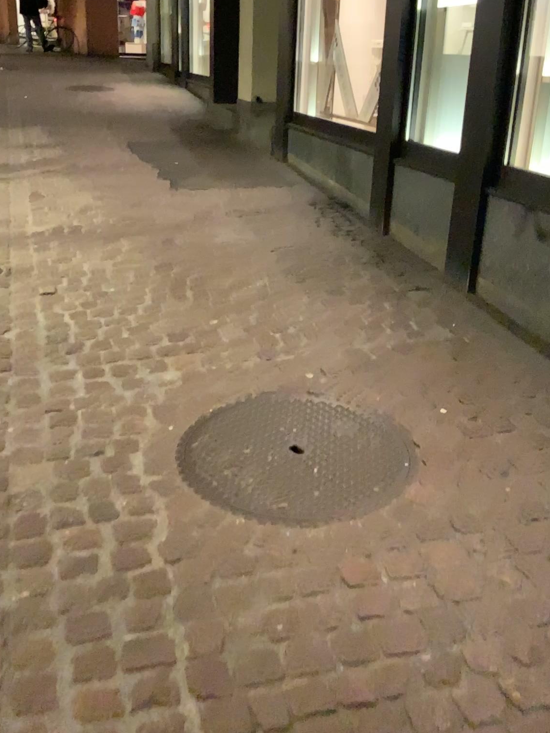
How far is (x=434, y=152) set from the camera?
13.2 ft

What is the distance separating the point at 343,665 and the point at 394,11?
11.9 ft

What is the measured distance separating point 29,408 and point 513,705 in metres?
1.69

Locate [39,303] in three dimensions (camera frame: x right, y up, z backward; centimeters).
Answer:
(-102, 27, -333)

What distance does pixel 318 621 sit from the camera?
5.69ft

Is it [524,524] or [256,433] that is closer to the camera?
[524,524]

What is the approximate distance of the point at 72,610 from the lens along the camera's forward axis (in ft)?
5.73

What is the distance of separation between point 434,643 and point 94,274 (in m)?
2.57

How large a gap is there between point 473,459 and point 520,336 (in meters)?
1.03

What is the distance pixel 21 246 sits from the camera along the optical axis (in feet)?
13.3

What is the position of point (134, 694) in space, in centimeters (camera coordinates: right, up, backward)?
(-28, -65, -156)

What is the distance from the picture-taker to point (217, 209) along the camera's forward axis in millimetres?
4855

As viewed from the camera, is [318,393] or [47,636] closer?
[47,636]

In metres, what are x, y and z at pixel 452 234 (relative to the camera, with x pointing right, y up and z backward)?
(0.87, 0.64, -3.74)

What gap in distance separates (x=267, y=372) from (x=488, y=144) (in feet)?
5.03

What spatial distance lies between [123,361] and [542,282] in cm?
168

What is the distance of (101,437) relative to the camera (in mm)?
2403

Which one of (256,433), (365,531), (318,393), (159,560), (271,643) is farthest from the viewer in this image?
(318,393)

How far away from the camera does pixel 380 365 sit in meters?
2.89

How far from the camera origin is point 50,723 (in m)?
1.49

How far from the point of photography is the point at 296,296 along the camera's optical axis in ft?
11.6

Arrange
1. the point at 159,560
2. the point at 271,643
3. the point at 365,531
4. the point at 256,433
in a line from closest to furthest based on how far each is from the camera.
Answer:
1. the point at 271,643
2. the point at 159,560
3. the point at 365,531
4. the point at 256,433

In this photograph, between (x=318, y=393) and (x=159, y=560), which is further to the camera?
(x=318, y=393)
